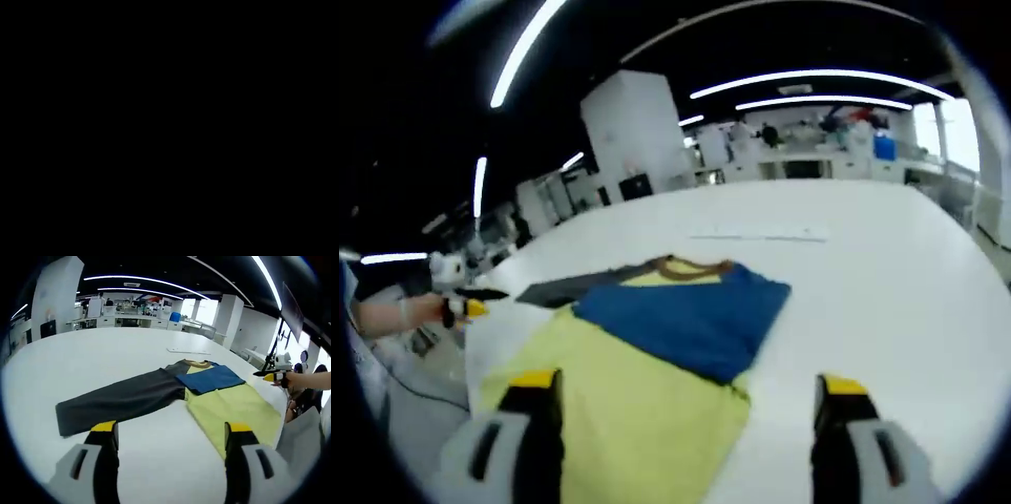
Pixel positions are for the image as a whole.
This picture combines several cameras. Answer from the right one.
Input: please estimate depth for the point at (744, 159)
In inches, please. Format: JSON
Output: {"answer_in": 82.3}
Input: please estimate depth for the thin white sheet near (759, 232)
In inches, please. Format: JSON
Output: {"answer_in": 16.8}
Input: please estimate depth for the point at (716, 374)
In inches, please. Format: JSON
Output: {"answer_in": 7.0}
Input: please estimate depth for the point at (598, 138)
In inches, please. Format: JSON
Output: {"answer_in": 103.5}
Input: please estimate depth for the point at (573, 292)
In inches, please. Format: JSON
Output: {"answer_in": 16.0}
